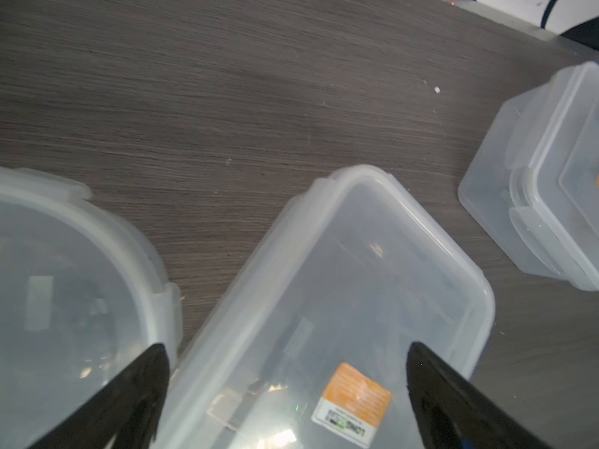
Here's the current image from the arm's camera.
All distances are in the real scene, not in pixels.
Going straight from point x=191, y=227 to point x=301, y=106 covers fifteen centimetres.
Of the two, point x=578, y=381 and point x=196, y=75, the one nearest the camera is point x=196, y=75.
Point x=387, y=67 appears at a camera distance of twenty-eight centimetres.
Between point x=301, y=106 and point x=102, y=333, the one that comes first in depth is point x=102, y=333.
